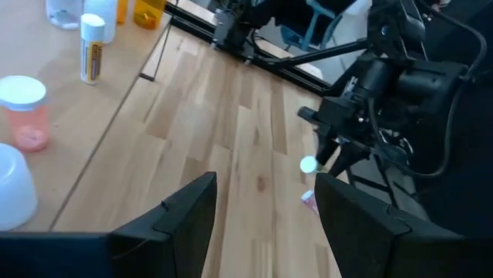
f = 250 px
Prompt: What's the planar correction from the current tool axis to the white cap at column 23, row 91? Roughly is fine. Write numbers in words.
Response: left by sixteen centimetres; up by three centimetres

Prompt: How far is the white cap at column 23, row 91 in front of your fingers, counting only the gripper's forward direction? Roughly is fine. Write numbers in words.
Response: seven centimetres

